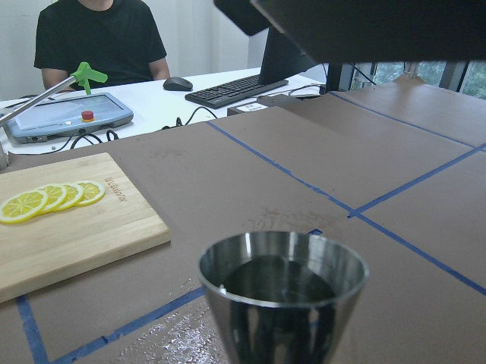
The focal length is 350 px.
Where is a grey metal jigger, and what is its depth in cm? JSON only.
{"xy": [282, 290], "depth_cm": 10.9}
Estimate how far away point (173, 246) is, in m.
0.412
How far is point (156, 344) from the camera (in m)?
0.304
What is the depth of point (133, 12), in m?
1.455
